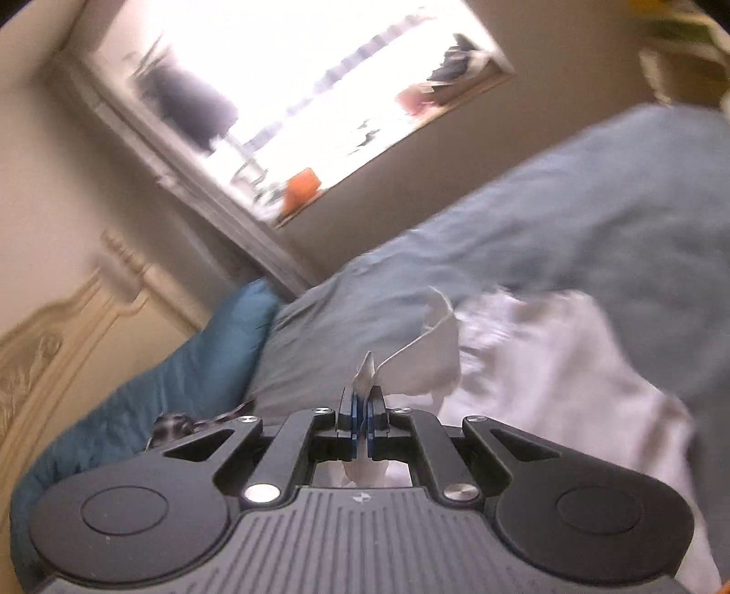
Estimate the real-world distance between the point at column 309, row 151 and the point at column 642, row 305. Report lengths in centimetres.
219.5 centimetres
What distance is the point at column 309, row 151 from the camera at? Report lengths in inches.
82.6 inches
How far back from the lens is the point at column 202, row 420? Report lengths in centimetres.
77.5 centimetres
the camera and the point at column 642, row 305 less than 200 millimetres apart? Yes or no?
no
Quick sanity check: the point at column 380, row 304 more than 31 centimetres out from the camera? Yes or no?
yes
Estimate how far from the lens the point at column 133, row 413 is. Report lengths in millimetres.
821 millimetres
